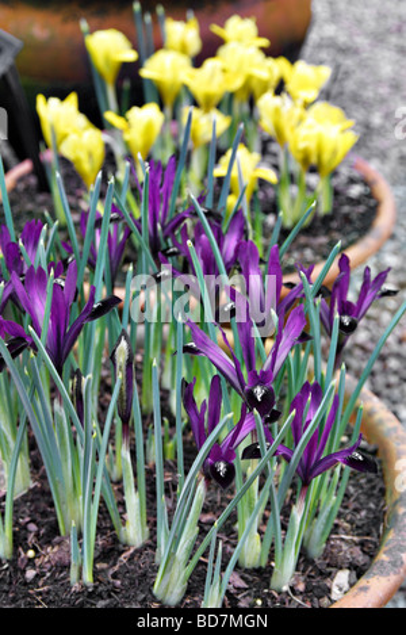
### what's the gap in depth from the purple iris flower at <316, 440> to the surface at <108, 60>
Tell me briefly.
By about 29.2 centimetres.

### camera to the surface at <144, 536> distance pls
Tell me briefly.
I'd estimate 68.4 centimetres.

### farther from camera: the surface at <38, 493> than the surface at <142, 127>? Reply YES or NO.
NO

